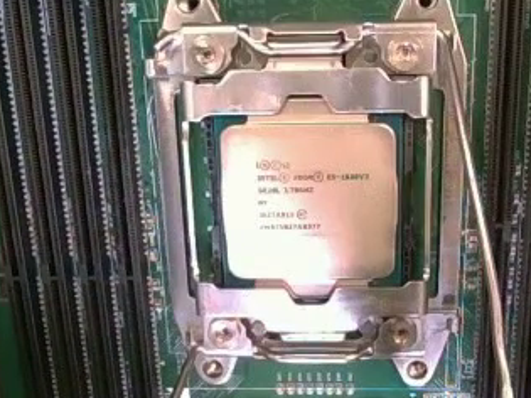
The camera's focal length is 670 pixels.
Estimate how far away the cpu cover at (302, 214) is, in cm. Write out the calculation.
Physical size ≈ 8.1 cm
Opposite edges: (164, 229), (481, 195)
Size in the image = √((481 − 164)² + (229 − 195)²) = 319 px
Distance = focal length × physical size ÷ size in the image = 670 × 8.1 ÷ 319 = 17.0 cm
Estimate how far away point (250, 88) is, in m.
0.154
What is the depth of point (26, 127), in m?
0.163
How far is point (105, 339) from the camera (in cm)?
17.9
